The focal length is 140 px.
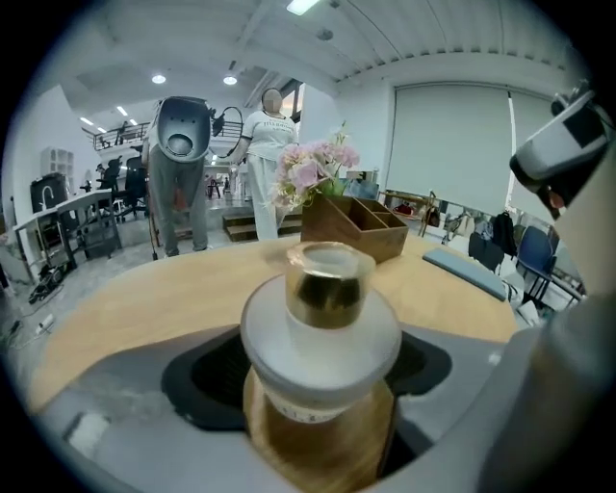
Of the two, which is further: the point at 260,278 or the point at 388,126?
the point at 388,126

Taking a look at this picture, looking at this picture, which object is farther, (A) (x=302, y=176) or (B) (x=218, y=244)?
(B) (x=218, y=244)

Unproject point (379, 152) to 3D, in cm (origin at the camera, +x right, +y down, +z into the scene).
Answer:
(98.1, -142.4, 176.5)

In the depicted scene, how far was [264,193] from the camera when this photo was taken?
102.3 cm

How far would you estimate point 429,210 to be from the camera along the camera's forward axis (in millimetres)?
1453

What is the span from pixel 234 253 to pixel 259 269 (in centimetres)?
7.7

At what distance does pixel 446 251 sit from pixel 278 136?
1.244m

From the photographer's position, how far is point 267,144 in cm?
92.7

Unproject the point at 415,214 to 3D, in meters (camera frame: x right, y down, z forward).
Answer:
(1.472, -0.518, 1.789)

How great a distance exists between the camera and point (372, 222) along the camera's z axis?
26.9 cm

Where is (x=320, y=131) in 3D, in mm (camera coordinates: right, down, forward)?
(178, -2386, 2426)

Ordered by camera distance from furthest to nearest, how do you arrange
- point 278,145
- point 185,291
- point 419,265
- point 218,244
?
point 218,244 > point 278,145 > point 419,265 > point 185,291

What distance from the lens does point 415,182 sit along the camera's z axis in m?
1.655

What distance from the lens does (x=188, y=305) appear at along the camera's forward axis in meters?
0.129

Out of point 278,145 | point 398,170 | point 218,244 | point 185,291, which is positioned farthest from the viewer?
point 398,170

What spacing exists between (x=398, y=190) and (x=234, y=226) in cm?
231.7

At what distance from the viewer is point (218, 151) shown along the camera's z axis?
199.34 inches

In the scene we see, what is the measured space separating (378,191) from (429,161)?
0.827m

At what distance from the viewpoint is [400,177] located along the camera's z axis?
70.25 inches

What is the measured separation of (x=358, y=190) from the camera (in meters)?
1.656

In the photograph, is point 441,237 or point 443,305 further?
point 441,237

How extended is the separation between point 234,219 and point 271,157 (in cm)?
101.7

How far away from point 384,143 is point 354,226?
2307mm
